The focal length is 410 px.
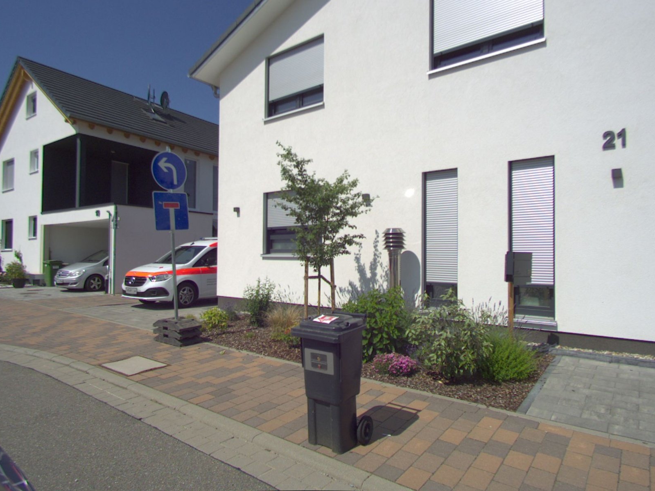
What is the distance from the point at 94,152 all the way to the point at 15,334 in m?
13.3

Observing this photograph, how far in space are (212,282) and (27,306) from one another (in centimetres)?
484

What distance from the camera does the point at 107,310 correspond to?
957 centimetres

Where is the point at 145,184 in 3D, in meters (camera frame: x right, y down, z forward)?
(-9.08, -2.94, 20.06)

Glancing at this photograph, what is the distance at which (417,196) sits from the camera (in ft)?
22.7

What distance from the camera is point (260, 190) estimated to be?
9138 millimetres

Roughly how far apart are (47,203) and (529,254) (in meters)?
18.8

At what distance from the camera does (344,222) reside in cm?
643

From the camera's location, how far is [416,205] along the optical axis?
6892 mm

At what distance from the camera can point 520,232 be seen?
605 centimetres

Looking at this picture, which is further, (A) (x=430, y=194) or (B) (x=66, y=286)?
(B) (x=66, y=286)

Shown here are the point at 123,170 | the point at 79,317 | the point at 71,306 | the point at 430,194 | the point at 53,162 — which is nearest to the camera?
the point at 430,194

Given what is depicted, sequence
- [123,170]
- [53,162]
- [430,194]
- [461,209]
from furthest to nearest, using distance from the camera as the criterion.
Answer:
[123,170] → [53,162] → [430,194] → [461,209]

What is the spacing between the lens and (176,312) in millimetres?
9518

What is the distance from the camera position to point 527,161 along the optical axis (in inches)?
237

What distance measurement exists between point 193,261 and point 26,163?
1188 centimetres

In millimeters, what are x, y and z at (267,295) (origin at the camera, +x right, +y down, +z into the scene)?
(-1118, 907, 7548)

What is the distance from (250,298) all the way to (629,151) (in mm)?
6058

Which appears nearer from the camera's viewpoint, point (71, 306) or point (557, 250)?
point (557, 250)

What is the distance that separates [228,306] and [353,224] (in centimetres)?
462

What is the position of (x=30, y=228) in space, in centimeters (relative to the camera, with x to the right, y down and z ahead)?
(-1330, -71, 1778)

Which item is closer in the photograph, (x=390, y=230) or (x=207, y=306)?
(x=390, y=230)

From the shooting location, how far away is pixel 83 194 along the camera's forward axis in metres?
15.5
